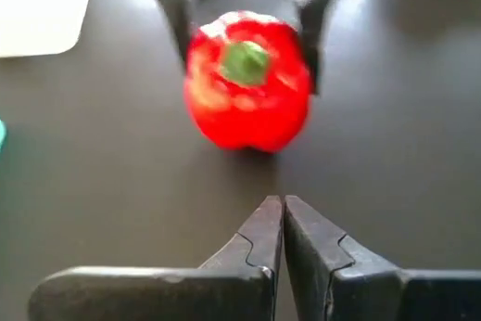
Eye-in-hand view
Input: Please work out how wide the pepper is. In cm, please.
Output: Width-wise, the pepper comes in at 7.5 cm.
